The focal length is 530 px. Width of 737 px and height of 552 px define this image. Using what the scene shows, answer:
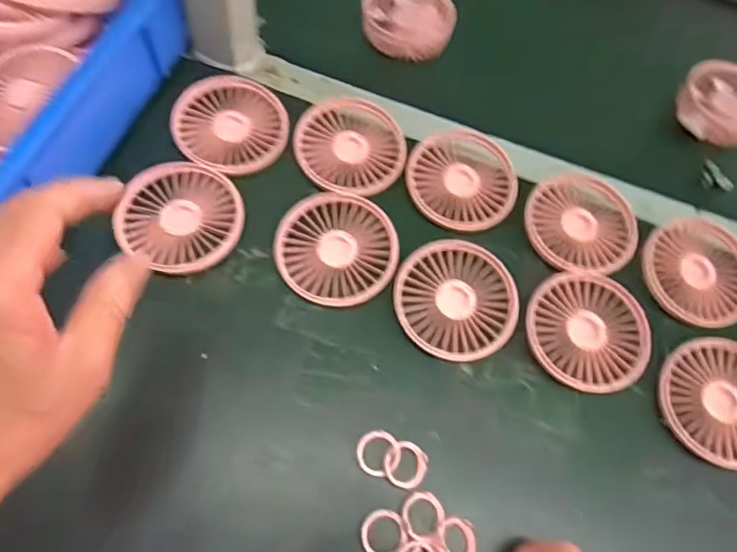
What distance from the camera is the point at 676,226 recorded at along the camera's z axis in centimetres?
42.2

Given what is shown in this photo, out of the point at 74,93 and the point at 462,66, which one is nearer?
the point at 74,93

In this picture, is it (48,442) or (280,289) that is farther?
(280,289)

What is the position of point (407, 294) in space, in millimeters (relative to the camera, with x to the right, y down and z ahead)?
(29, 13, 386)

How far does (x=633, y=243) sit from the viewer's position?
410mm

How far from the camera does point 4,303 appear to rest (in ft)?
0.69

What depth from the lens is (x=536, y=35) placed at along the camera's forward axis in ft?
2.67

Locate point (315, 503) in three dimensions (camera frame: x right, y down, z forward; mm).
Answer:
(-33, 141, 331)

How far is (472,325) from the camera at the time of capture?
0.38m

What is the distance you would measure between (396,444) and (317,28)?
83.5cm

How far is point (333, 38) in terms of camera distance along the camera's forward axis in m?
0.96

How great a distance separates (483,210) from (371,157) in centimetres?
10.1

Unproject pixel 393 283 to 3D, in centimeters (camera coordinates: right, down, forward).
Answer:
(1.9, 0.6, 38.6)

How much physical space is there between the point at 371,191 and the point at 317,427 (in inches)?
7.33

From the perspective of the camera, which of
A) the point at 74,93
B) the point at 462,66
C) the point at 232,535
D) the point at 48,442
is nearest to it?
the point at 48,442

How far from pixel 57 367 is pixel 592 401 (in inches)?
12.87

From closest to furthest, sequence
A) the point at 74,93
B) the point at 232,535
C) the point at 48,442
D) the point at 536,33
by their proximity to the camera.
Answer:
the point at 48,442
the point at 232,535
the point at 74,93
the point at 536,33

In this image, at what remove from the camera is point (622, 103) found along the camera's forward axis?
2.306 ft

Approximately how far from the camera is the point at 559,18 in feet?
2.56

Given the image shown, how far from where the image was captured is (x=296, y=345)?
37.1 centimetres

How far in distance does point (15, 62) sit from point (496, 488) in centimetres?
45.5

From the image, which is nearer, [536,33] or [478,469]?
[478,469]

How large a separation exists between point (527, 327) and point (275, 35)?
80.4cm
